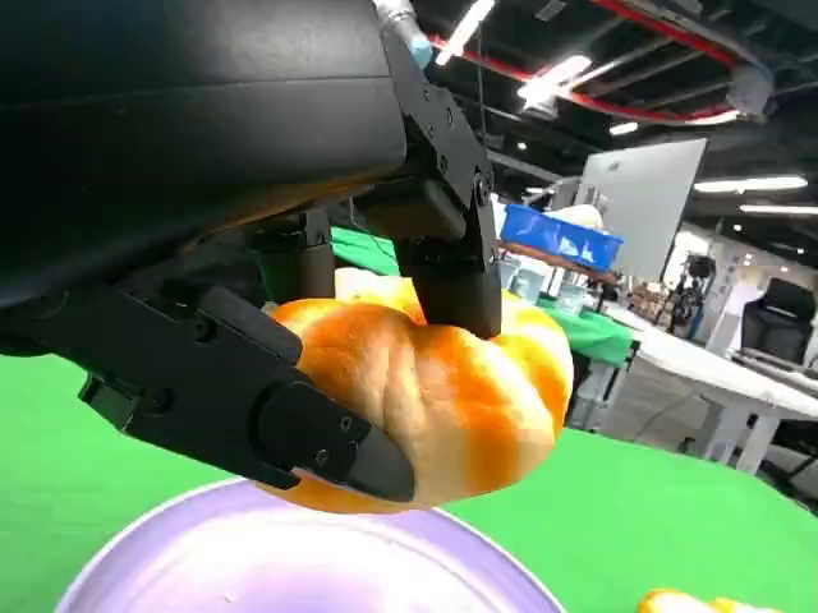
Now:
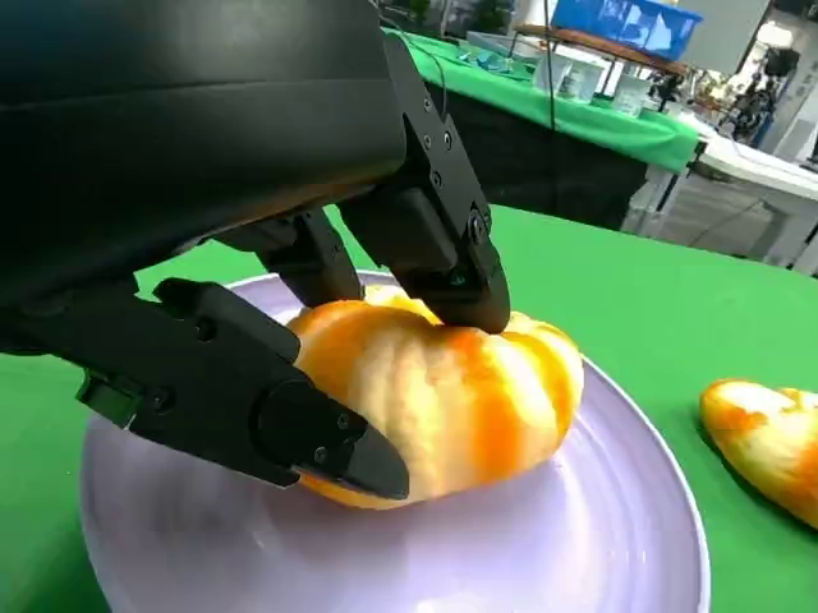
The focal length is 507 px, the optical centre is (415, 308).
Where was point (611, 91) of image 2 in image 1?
[555, 292]
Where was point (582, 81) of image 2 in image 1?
[527, 285]
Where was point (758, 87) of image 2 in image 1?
[685, 286]
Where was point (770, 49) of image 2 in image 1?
[690, 255]
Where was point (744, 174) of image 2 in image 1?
[679, 369]
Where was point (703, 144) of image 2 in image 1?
[637, 342]
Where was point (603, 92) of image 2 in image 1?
[548, 293]
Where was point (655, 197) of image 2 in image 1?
[599, 388]
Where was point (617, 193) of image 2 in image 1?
hidden
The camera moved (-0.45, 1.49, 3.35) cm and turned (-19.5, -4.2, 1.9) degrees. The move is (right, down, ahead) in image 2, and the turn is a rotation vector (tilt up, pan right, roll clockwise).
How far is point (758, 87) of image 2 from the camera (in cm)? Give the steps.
Same point in image 1: (685, 286)
Lens distortion: small
With the camera's turn undone = (685, 286) rotated by (19.5, 4.2, -1.9) degrees = (756, 87)
Disparity in x = 756 - 758 = -2 px, too small to triangulate
Depth by eye ≈ 457.6 cm
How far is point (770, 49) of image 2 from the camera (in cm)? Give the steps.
Same point in image 1: (690, 255)
Lens distortion: small
With the camera's turn undone = (690, 255) rotated by (19.5, 4.2, -1.9) degrees = (769, 47)
Disparity in y = 47 - 49 = -2 px, too small to triangulate
Depth by eye ≈ 444.2 cm
